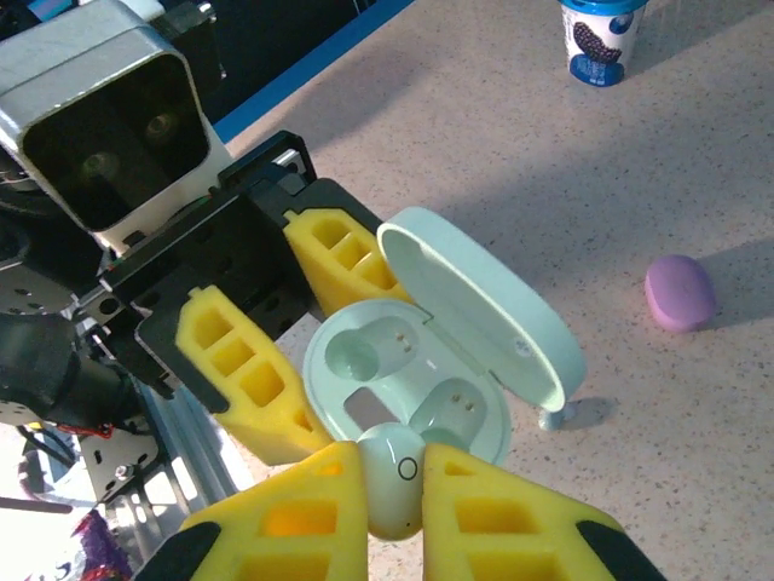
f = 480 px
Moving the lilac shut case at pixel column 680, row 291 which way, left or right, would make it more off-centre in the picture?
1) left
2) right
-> 2
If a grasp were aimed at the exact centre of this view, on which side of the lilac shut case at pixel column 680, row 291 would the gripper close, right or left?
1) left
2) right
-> 1
